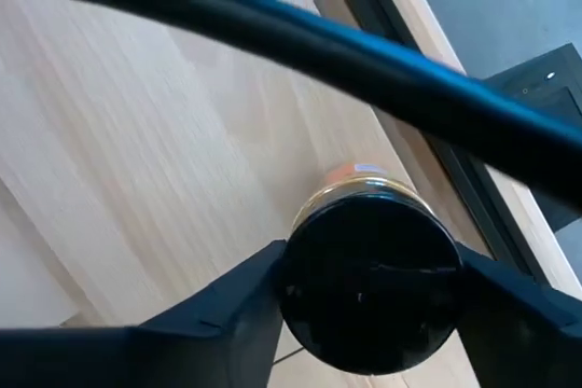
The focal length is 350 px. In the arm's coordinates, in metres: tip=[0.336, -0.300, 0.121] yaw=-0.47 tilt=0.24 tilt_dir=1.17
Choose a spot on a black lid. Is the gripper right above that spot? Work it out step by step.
Black lid: pixel (371, 265)
Spot straight below the gripper: (367, 254)
Gap right in the picture: about -0.001 m
Gap up in the picture: about 0.004 m
Picture right, in the arm's axes = (cos(yaw), sin(yaw)) = (cos(-0.47), sin(-0.47)) = (0.892, -0.453)
Picture up, in the arm's axes = (-sin(yaw), cos(yaw)) = (0.453, 0.892)
Move = gap right * picture right + gap up * picture up = -0.001 * (0.892, -0.453) + 0.004 * (0.453, 0.892) = (0.001, 0.004) m
Goal = tip + move = (0.336, -0.300) + (0.001, 0.004) = (0.337, -0.296) m
Length of the move = sqrt(0.001^2 + 0.004^2) = 0.004 m
Lined up (within 0.02 m)? 0.004 < 0.02, so yes
